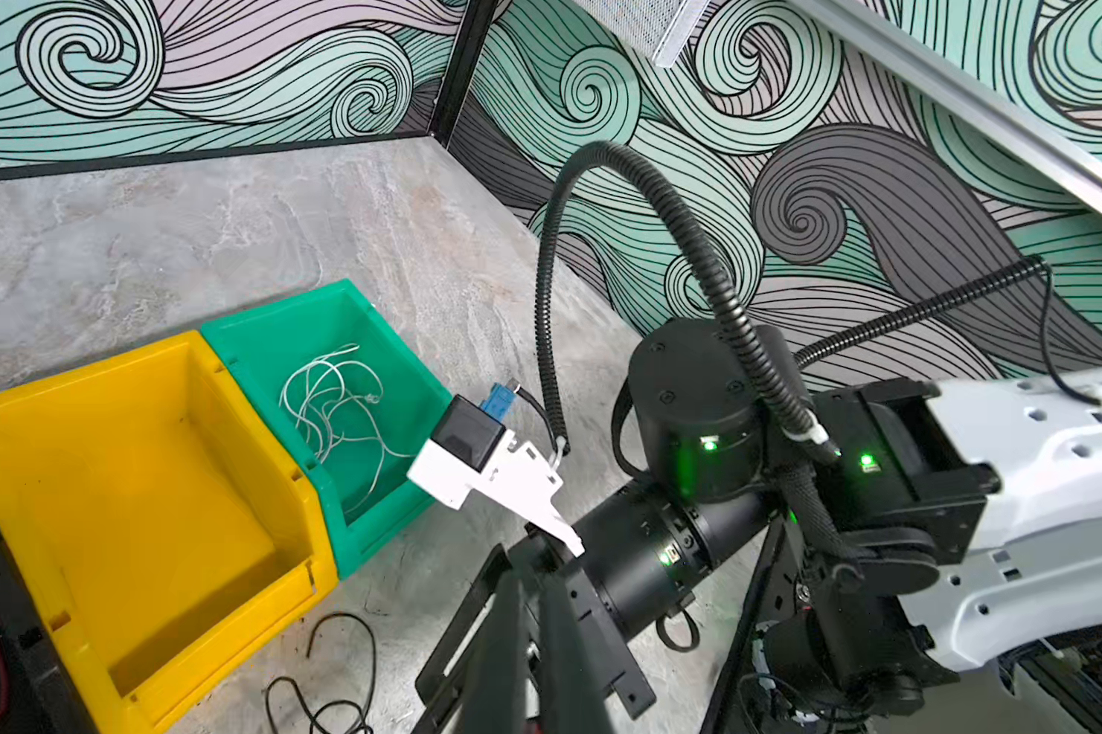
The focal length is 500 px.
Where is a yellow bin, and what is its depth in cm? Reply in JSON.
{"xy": [155, 508], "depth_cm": 33.1}
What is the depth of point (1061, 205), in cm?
48.8
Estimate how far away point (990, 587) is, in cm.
23.7
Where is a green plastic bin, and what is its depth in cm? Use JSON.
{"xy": [264, 340], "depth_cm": 38.7}
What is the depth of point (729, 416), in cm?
19.9
